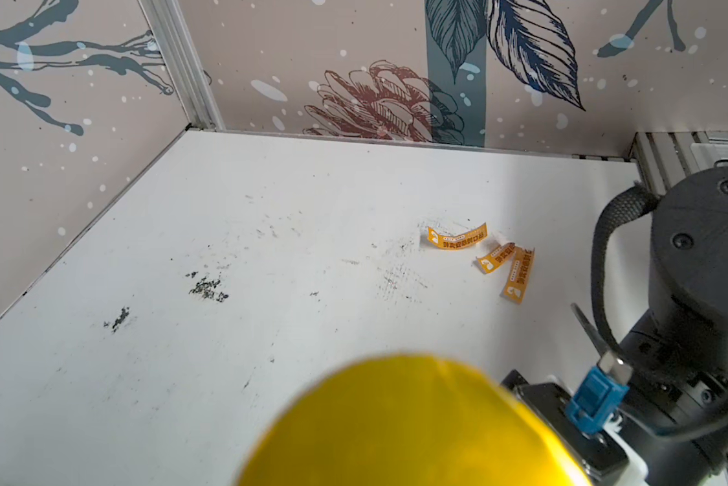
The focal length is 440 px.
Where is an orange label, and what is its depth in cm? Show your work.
Position in the image: (450, 242)
Edge pixels: (428, 239), (486, 235)
Size in pixels = sqrt((486 - 428)^2 + (239 - 235)^2) = 58 px
True size: about 6.8 cm
Distance = focal length * true size / size in pixels = 440 * 6.8 / 58 = 51.6 cm
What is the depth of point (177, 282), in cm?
50.4
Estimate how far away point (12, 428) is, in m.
0.393
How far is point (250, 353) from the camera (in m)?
0.429
